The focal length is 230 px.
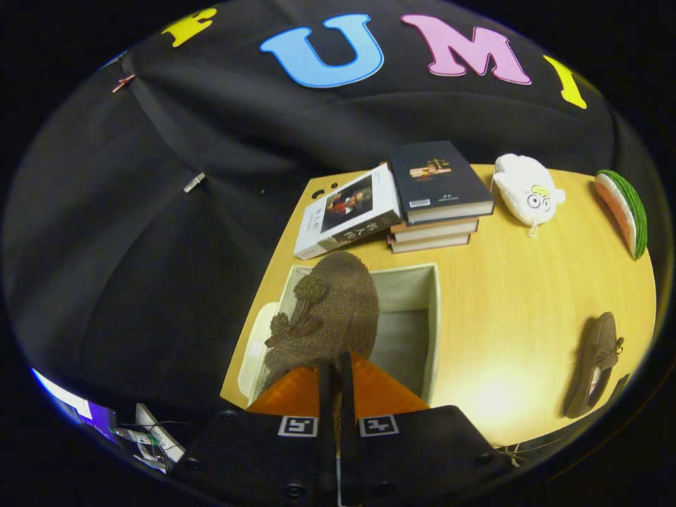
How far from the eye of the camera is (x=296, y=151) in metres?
0.747

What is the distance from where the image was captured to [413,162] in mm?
474

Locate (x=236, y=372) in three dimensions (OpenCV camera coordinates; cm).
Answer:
(-23.8, 31.7, 43.5)

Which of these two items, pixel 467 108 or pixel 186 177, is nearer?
pixel 467 108

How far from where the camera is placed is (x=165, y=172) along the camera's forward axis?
25.52 inches

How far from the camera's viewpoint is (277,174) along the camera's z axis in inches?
33.32

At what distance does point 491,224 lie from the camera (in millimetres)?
436

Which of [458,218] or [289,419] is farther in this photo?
[458,218]

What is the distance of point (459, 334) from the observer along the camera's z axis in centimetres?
33.4

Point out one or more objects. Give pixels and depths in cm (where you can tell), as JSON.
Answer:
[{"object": "watermelon-slice cushion", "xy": [624, 208]}, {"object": "light wooden table", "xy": [515, 310], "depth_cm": 31.1}, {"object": "white-covered book", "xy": [350, 211], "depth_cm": 47.8}]

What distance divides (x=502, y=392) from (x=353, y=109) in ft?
2.870

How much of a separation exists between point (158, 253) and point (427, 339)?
2.755 feet

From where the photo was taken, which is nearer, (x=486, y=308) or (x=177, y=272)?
(x=486, y=308)

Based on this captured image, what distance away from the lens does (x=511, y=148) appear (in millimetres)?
539

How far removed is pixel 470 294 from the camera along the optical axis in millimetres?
370

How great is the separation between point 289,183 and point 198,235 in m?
0.431

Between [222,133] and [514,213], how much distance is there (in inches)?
37.34

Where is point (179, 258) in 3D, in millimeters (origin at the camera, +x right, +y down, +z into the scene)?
(-573, 12, 698)
